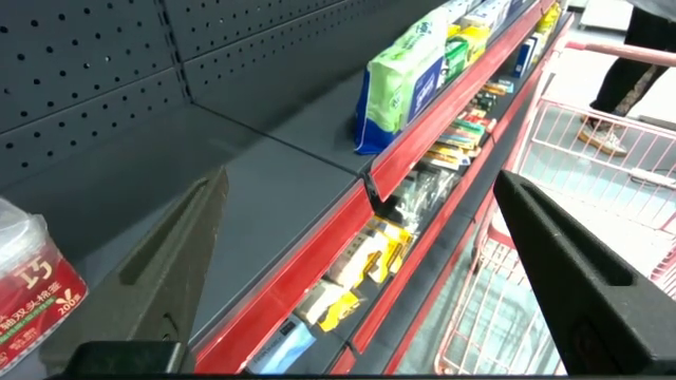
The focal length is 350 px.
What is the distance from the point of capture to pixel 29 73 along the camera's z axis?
36.4cm

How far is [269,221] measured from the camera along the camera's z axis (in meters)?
0.328

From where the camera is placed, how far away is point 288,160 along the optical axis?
39.8cm

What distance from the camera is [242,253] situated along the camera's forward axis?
303 millimetres

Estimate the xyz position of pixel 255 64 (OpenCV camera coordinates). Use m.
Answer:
(-0.140, -0.227, 0.597)

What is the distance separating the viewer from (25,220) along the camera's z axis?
23.8 cm

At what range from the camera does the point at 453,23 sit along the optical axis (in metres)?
0.632

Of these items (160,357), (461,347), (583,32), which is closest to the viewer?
(160,357)

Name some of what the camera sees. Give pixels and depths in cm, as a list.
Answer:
- red-labelled tub (26,296): 24.2 cm

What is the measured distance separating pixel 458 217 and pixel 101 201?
49.94 inches

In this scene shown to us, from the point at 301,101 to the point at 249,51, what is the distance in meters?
0.162

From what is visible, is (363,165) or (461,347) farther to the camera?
(461,347)

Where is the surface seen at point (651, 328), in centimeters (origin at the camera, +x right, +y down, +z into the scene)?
(6.5, 2.7, 7.1)

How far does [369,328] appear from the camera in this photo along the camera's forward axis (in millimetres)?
712

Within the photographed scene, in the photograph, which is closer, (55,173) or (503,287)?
(55,173)

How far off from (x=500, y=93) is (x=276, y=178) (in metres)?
1.252

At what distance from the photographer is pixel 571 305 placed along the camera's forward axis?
0.294 feet

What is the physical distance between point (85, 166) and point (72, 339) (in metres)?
0.434
